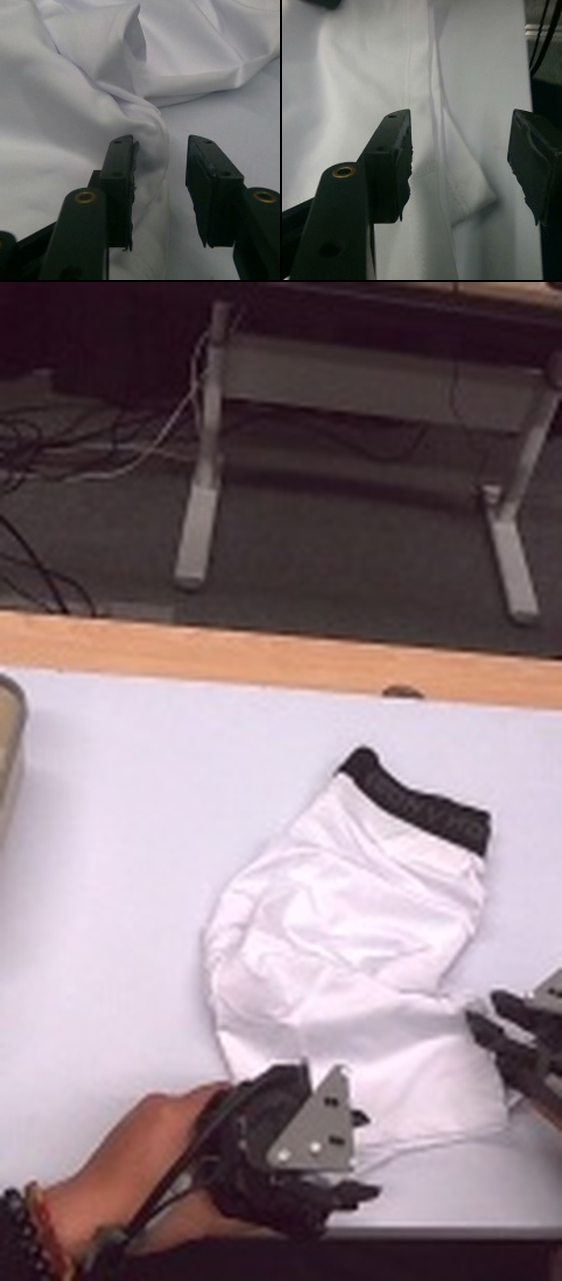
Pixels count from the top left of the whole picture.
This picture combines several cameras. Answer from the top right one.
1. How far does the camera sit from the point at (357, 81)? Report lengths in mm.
Roughly 153 mm.
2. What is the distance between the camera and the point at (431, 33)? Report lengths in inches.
About 6.4 in.
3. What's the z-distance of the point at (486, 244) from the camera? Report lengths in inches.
The point at (486, 244) sits about 4.2 in away.
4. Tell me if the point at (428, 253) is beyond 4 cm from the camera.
yep
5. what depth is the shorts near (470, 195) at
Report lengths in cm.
Around 11.7 cm.
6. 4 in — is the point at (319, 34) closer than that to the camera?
nope
